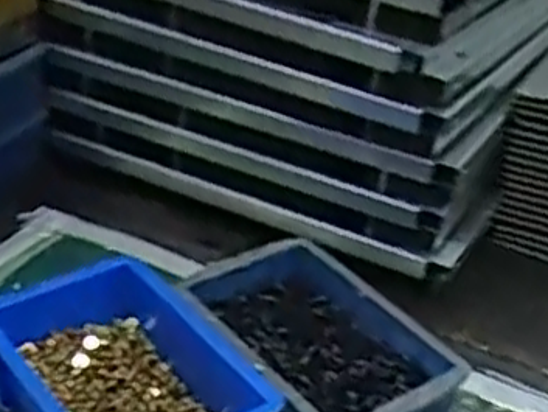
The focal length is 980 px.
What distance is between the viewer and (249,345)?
0.517 m

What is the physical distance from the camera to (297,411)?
46.6cm

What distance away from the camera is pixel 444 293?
62.7 cm

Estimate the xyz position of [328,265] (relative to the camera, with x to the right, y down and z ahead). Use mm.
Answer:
(32, 34, 570)

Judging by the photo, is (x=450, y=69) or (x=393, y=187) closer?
(x=450, y=69)

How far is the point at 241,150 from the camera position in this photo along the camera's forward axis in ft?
2.298

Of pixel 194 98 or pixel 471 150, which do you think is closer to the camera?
pixel 471 150

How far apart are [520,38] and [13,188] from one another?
365mm

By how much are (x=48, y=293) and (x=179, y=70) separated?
9.34 inches

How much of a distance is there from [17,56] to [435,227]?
0.310 meters

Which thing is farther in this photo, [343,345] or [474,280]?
[474,280]

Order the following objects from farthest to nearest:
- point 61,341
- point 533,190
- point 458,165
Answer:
point 533,190
point 458,165
point 61,341

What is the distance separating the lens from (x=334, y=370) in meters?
0.527

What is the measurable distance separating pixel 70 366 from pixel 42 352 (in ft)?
0.056

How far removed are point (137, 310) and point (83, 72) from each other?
0.229m

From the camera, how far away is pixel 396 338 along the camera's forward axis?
53.3 cm

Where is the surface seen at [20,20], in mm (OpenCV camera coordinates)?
(-175, -127, 686)

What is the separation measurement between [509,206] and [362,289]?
177 mm

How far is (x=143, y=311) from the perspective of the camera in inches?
21.77

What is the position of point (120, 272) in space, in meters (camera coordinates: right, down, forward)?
(-0.085, 0.037, 0.544)

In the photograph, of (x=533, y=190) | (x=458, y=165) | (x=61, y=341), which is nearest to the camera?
(x=61, y=341)

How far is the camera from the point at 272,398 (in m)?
0.464

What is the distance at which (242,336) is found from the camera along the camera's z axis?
53.2 centimetres
